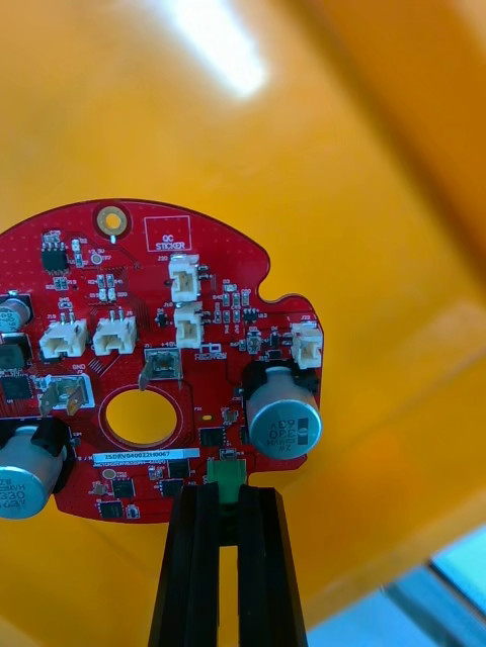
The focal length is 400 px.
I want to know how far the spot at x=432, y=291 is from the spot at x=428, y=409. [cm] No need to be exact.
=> 6
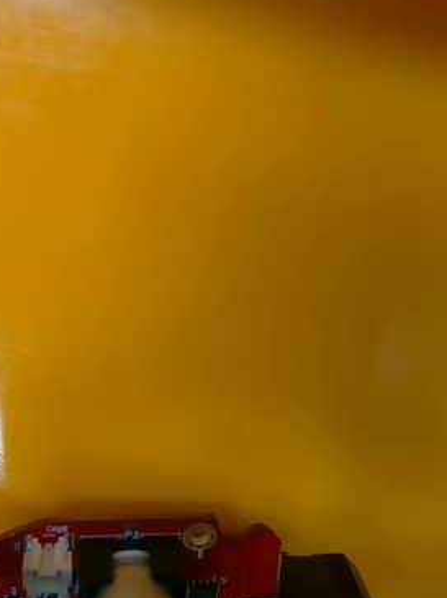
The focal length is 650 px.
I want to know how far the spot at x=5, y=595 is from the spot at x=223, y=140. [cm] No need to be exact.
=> 9
